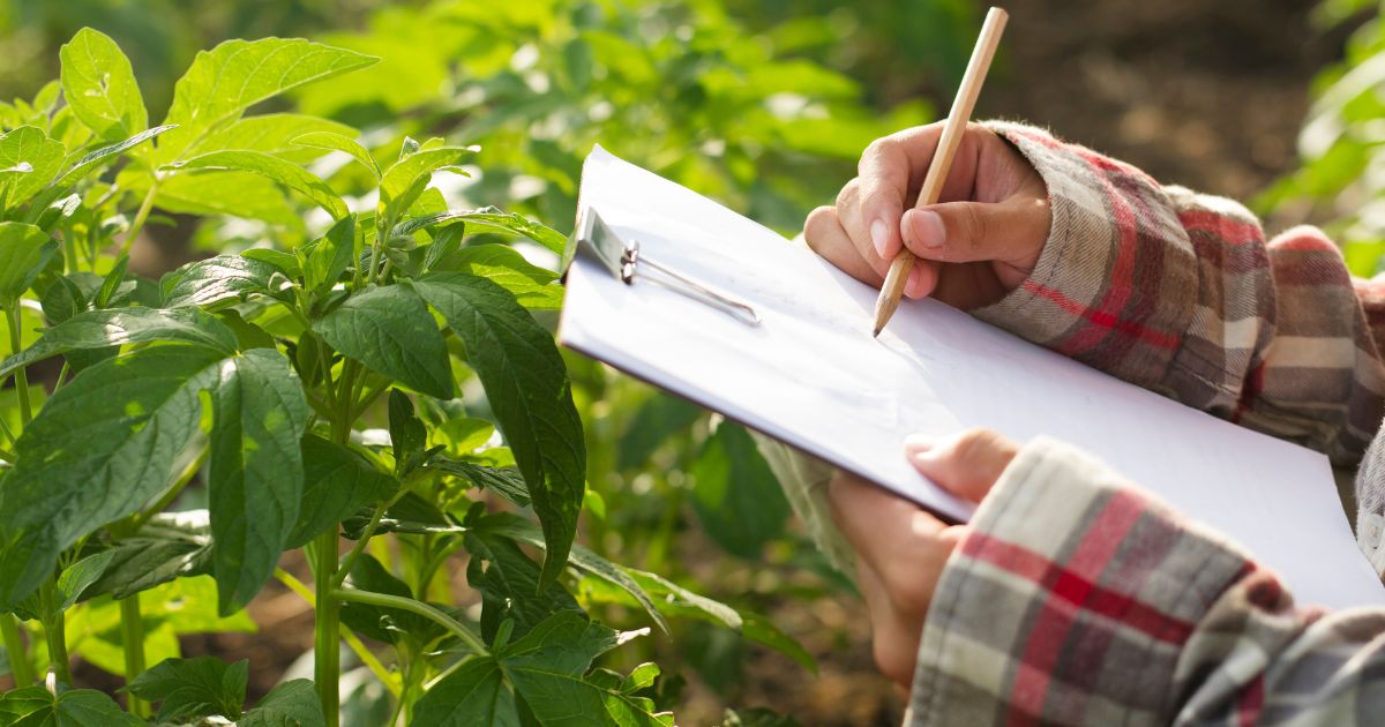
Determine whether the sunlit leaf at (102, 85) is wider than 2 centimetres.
Yes.
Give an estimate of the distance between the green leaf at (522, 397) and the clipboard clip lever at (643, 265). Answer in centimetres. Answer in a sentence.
The segment joining the green leaf at (522, 397) and the clipboard clip lever at (643, 265) has a length of 7.3 centimetres.
